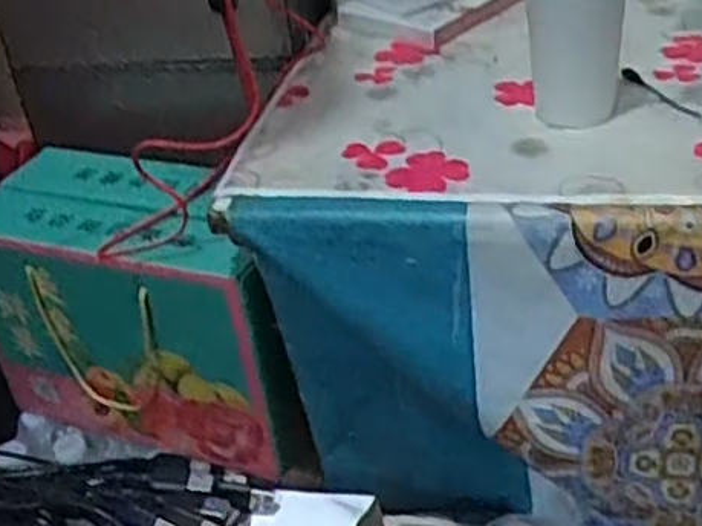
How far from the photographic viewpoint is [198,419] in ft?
3.06

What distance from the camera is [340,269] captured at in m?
0.75

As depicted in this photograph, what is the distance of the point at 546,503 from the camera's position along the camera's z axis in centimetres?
90.0

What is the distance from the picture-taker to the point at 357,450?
35.38 inches

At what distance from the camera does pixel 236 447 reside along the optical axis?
36.72 inches

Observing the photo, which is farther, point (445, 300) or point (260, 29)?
point (260, 29)

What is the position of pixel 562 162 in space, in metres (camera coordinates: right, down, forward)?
(0.161, -0.076, 0.746)

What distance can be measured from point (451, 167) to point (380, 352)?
161mm

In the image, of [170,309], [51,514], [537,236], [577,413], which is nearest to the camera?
[51,514]

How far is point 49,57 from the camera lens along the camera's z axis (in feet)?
3.35

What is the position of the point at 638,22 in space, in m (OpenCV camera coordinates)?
(0.274, -0.230, 0.934)

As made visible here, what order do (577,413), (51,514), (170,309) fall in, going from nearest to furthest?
(51,514) → (577,413) → (170,309)

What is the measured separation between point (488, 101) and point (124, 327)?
1.260 ft

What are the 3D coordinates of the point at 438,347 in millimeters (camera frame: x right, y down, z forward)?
(69, 67, 781)

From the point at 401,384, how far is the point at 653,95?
32.8 cm

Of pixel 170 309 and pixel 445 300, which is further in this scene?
pixel 170 309

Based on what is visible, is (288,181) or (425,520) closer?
(288,181)

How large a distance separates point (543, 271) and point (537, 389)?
10.8cm

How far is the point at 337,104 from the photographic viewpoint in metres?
0.88

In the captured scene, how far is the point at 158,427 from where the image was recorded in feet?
3.15

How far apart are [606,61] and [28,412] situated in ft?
2.25

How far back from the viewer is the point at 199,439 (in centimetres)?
94.8

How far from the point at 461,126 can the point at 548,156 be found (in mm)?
98
